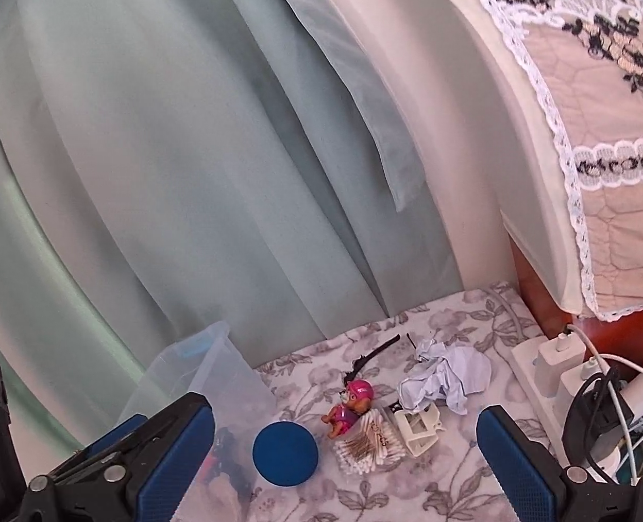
| depth to the cream clip seen at (416, 427) | 11.3in |
| depth to the pink toy pup seen at (349, 406) | 14.3in |
| depth to the blue disc seen at (285, 455) | 12.5in |
| depth to the spot at (327, 465) | 12.9in |
| depth to the black headband seen at (372, 354) | 18.1in |
| depth to the spot at (470, 169) | 15.4in |
| lens-to-spot at (276, 145) distance | 14.3in |
